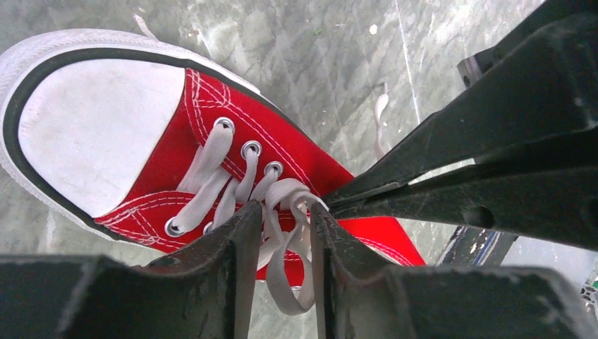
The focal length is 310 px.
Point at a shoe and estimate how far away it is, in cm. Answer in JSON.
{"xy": [148, 140], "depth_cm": 11.3}
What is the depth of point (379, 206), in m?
0.127
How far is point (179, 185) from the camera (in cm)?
12.6
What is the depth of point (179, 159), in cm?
12.3
